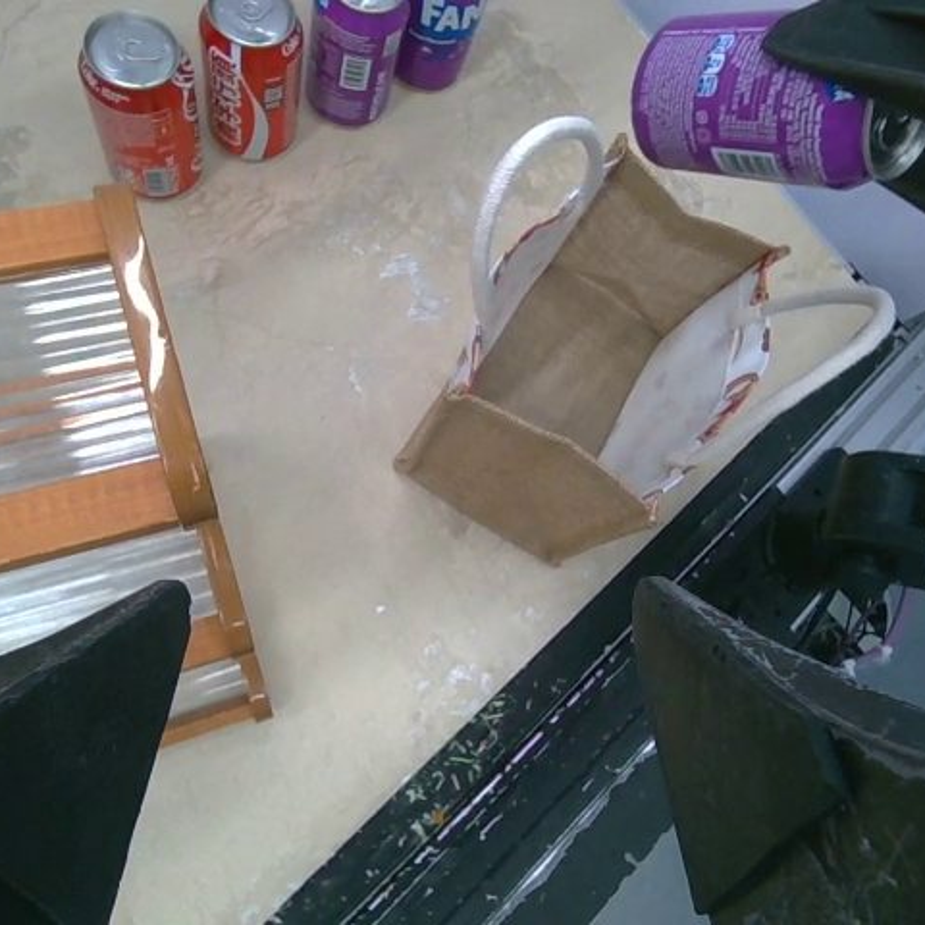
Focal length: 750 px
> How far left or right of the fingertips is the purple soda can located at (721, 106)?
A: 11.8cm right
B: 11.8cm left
A
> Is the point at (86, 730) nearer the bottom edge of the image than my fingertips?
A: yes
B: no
A
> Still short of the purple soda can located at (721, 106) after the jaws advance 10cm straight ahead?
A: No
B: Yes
B
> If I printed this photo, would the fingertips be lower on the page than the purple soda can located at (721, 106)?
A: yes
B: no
A
